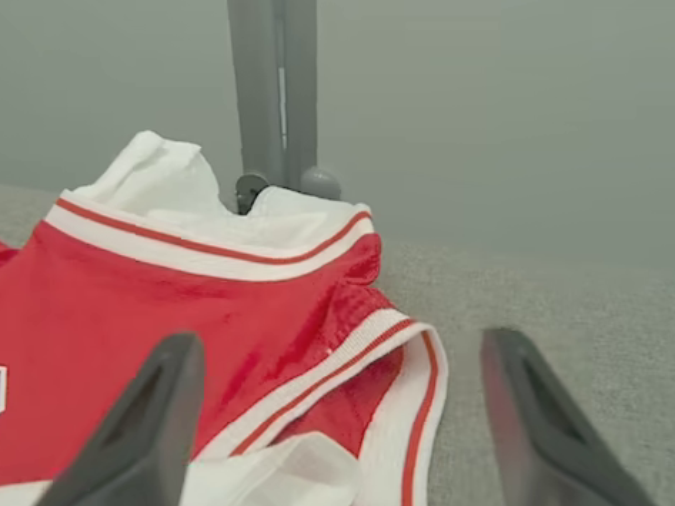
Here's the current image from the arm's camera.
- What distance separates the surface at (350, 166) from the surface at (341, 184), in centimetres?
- 2.2 centimetres
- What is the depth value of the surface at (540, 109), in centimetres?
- 58.9 centimetres
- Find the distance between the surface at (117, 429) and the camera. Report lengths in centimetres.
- 8.4 centimetres
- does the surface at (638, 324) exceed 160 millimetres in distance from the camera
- yes
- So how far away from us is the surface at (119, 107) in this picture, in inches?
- 26.3 inches
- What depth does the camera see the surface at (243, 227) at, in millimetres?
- 308 millimetres
